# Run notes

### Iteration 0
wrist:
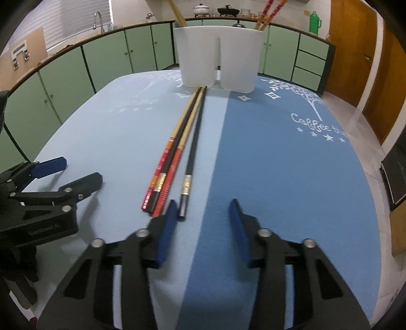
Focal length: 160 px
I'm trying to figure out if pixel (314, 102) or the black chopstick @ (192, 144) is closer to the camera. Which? the black chopstick @ (192, 144)
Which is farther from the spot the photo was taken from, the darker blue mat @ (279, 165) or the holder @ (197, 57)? the holder
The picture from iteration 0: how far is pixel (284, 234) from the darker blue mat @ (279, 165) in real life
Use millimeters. 72 mm
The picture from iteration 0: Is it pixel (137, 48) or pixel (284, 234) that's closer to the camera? pixel (284, 234)

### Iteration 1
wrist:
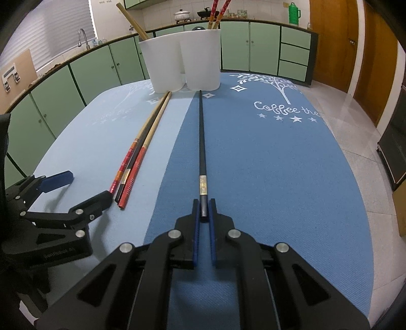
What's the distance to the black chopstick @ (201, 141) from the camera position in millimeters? 175 mm
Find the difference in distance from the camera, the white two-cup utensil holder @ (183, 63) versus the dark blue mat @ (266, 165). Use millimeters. 92 mm

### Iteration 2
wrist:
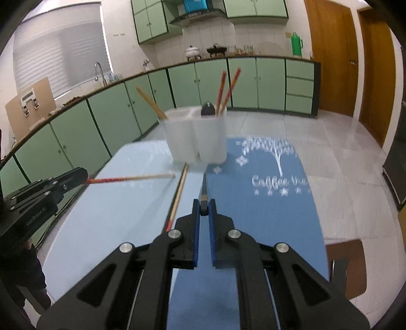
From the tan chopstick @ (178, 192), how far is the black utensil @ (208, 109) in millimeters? 196 mm
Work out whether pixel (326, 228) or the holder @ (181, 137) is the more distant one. pixel (326, 228)
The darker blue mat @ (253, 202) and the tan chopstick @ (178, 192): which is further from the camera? the tan chopstick

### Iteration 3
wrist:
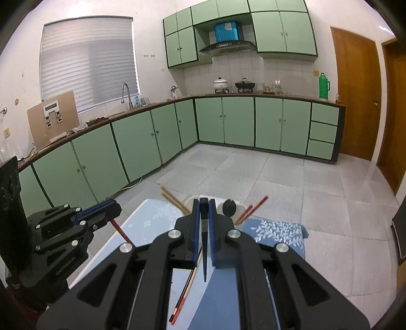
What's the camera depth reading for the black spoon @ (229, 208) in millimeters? 357 mm
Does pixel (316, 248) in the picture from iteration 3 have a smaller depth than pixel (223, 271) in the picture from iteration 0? no
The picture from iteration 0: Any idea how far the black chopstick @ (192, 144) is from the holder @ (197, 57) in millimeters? 170 mm
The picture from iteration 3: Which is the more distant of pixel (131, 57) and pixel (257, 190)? pixel (131, 57)
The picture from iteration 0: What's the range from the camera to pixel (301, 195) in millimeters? 127 mm
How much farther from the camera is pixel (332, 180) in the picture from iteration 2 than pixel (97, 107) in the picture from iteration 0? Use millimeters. 584 mm
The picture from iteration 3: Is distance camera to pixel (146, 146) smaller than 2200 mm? yes
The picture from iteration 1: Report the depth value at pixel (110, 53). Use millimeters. 1054 mm
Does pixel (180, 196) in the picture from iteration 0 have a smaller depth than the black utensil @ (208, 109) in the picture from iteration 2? yes
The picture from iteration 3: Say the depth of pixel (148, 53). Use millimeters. 1864 mm
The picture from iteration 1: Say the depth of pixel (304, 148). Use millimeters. 158 mm
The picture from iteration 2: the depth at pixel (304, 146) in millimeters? 1193 mm
